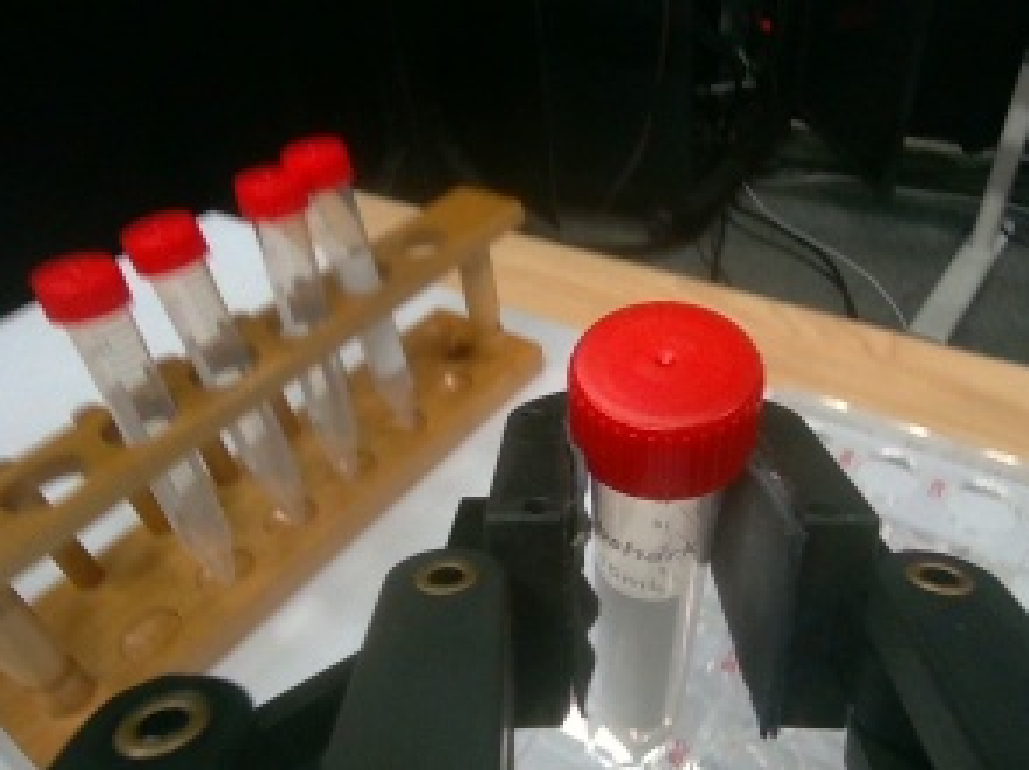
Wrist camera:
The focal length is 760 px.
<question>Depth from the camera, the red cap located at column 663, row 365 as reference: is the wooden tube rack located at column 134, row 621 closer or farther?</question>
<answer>Farther</answer>
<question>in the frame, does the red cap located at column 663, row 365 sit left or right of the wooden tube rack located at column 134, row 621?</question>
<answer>Right</answer>
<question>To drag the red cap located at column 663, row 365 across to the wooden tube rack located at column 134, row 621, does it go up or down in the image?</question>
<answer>Down</answer>
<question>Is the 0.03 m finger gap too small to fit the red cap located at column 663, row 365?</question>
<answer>No</answer>
